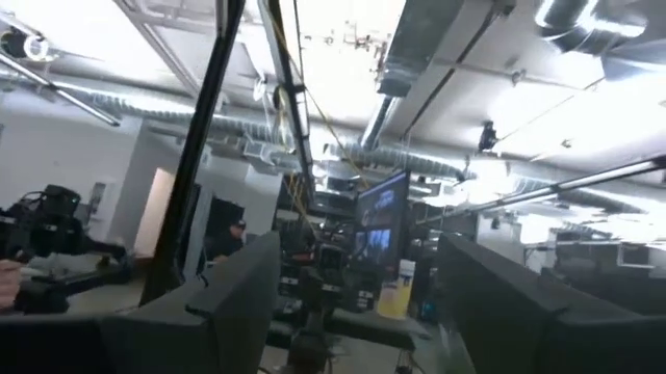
depth of point column 198, row 283	0.2 feet
viewer distance to point column 150, row 228	16.6 feet
camera range to point column 187, row 50	11.5 feet
camera range to point column 392, row 179	4.0 feet
estimated 3D distance, point column 198, row 283 to point column 187, row 50	13.2 feet
d(point column 659, row 301, point column 102, row 199)	24.1 feet
range point column 76, row 175 to point column 392, row 179	16.8 feet
